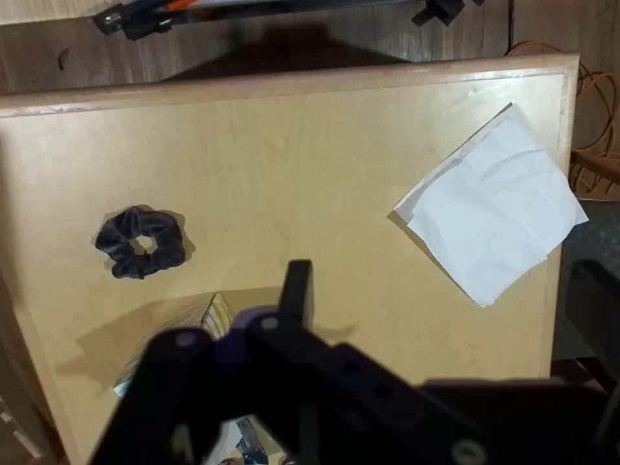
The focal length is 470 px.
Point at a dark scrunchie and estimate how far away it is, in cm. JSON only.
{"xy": [137, 221], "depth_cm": 58.0}
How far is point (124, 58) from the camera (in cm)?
121.7
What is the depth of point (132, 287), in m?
0.624
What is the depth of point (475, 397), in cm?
9.3
